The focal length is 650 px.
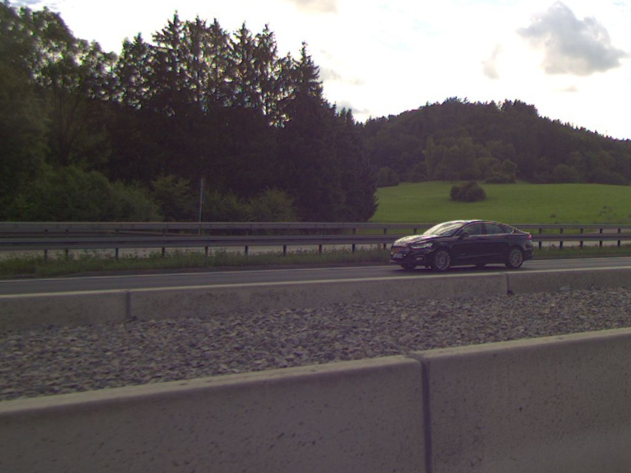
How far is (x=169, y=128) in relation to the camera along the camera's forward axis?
63315mm

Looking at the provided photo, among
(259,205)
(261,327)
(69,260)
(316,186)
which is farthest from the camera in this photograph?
(316,186)

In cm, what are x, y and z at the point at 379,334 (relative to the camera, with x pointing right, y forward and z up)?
(41, 407, -59)

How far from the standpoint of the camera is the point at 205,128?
61813 millimetres

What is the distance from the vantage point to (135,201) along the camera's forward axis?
36.4 metres

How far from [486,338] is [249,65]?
60.1m

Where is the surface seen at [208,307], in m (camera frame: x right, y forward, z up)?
(-0.78, 4.94, -0.50)

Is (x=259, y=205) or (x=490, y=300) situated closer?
(x=490, y=300)

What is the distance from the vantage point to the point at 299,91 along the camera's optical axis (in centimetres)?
6199

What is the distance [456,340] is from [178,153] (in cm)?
6083

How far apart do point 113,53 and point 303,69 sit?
19674mm

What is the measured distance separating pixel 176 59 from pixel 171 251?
45698mm

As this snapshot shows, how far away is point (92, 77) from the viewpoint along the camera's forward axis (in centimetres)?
6407

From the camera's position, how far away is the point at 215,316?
15.1ft

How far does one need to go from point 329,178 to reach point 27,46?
1119 inches

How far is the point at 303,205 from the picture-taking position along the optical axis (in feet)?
205

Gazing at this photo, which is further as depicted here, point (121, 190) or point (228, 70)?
point (228, 70)

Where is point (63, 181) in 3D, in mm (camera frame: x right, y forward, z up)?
(-12882, 34804, 2789)

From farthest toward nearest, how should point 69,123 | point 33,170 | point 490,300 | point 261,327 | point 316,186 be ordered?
1. point 69,123
2. point 316,186
3. point 33,170
4. point 490,300
5. point 261,327

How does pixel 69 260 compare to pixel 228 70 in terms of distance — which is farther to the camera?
pixel 228 70

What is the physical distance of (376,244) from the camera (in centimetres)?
2264

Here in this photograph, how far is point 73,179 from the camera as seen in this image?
116 ft

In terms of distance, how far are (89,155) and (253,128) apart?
23262 mm
